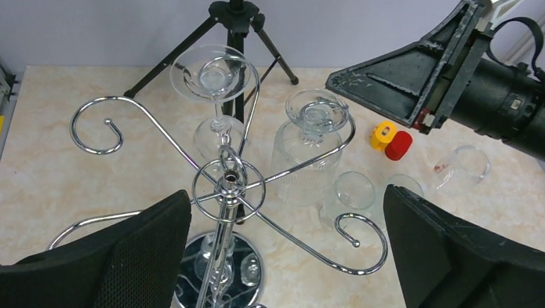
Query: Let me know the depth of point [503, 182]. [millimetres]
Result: ~722 millimetres
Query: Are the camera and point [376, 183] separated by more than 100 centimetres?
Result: nope
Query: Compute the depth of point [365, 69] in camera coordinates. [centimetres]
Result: ~27.8 centimetres
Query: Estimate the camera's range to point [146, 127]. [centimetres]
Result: ~65.6 centimetres
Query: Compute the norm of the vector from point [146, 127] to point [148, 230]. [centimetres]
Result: ~59.3 centimetres
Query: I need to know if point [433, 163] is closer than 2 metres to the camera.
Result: yep
